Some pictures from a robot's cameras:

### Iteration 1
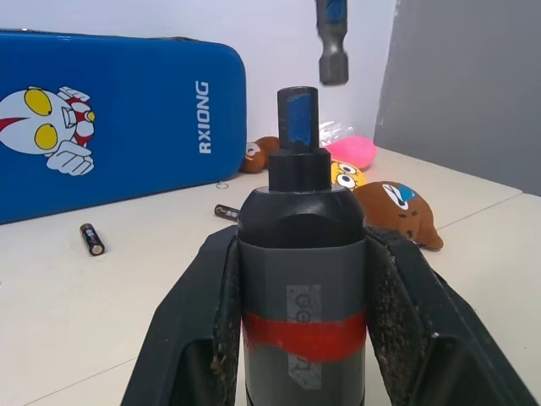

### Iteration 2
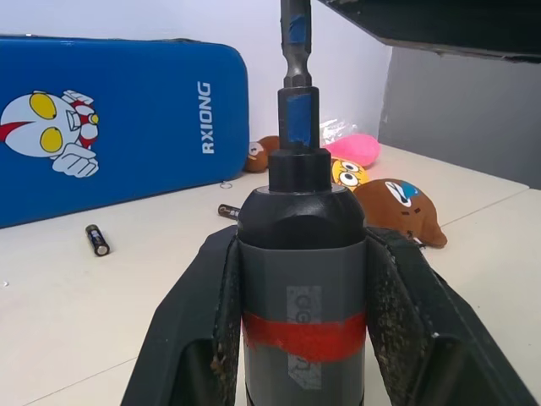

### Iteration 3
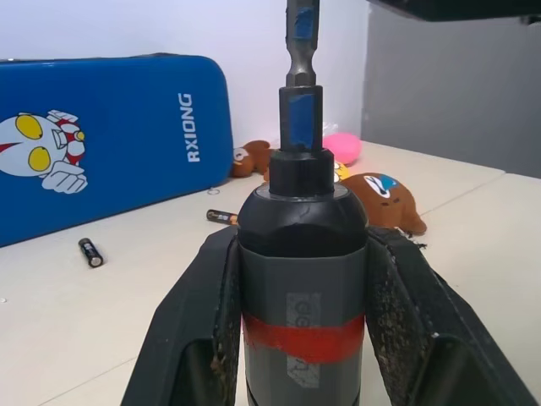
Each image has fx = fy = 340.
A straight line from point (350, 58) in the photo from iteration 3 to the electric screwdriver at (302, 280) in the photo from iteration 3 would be 838 mm long.
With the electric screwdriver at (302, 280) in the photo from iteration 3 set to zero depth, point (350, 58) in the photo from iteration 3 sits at 728 mm.
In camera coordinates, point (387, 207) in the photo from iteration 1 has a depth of 334 mm.
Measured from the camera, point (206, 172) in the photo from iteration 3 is 503 mm away.
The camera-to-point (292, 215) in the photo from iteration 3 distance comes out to 78 mm.
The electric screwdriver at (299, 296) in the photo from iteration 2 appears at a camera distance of 80 mm.
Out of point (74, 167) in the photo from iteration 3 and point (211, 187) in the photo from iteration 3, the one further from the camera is point (211, 187) in the photo from iteration 3.
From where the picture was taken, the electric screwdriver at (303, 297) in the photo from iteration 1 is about 79 mm away.
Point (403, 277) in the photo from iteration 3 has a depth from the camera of 67 mm.
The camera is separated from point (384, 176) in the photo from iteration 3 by 380 mm.
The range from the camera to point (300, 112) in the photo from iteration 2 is 86 mm.
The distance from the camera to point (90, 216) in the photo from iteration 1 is 385 mm.
